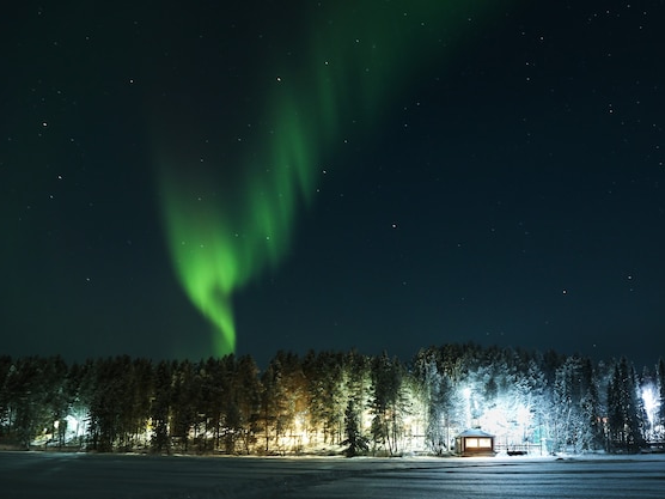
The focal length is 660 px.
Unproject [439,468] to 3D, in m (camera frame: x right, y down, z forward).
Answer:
(10.35, 21.23, 63.79)

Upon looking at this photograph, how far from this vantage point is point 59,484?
129 ft

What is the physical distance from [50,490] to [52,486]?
278 centimetres

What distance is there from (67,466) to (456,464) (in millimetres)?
39556

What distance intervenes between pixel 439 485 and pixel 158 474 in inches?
862

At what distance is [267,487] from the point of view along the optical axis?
125 ft

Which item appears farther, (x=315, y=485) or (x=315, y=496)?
(x=315, y=485)

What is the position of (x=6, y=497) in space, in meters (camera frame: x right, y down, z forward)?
(-15.30, 11.65, 30.72)

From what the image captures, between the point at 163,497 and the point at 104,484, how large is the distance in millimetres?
9971

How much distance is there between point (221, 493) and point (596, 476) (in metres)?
32.4

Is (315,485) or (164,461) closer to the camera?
(315,485)

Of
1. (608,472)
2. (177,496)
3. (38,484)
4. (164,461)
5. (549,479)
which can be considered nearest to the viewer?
(177,496)

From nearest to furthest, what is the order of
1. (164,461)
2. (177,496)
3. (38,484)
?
(177,496), (38,484), (164,461)

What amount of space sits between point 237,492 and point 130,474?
60.9ft

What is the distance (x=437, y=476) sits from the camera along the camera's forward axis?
2000 inches

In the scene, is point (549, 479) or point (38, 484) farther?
point (549, 479)

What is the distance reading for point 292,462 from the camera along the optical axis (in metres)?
73.3

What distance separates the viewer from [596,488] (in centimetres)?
3979

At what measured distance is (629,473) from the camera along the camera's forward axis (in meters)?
58.3

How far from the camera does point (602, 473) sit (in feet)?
189

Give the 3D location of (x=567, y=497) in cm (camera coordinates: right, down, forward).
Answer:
(1228, 1297, 3453)

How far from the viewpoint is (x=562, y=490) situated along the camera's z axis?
127 feet

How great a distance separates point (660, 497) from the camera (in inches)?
1351
